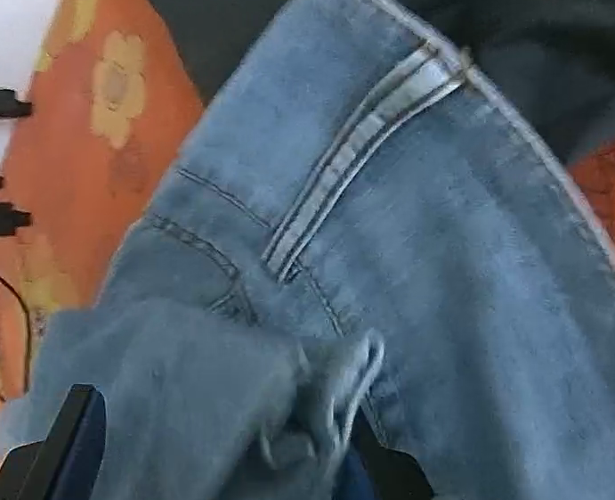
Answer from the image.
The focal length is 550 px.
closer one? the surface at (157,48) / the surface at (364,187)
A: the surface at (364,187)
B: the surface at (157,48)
A

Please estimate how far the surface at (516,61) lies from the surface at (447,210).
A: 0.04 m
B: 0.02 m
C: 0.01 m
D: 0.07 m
A

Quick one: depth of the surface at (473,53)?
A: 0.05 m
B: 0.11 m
B

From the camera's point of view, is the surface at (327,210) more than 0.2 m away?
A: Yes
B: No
B

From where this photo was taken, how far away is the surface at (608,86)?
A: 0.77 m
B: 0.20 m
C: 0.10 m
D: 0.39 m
C

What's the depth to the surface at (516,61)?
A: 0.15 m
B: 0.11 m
B

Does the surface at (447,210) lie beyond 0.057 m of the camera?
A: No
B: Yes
B

